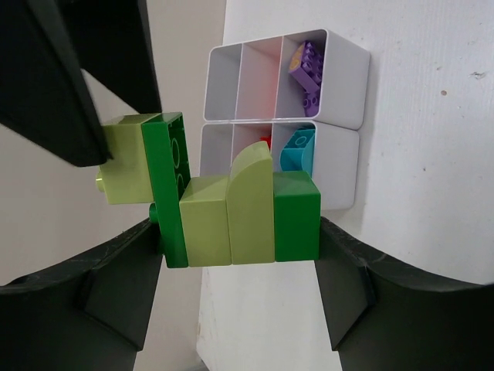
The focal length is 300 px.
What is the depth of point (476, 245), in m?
0.24
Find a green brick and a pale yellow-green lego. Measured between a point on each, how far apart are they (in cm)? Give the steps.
Green brick: pixel (297, 197), depth ≈ 12.0 cm
Pale yellow-green lego: pixel (203, 202), depth ≈ 12.1 cm
Gap in the image plane ≈ 3.8 cm
Depth gap = 12.1 − 12.0 = 0.1 cm
Total distance = √(gap in the image plane² + depth gap²) = √(3.8² + 0.1²) = 3.8 cm
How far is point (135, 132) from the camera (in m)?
0.11
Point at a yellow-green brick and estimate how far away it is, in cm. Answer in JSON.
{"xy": [122, 178], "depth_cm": 11.6}
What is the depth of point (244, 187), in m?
0.12
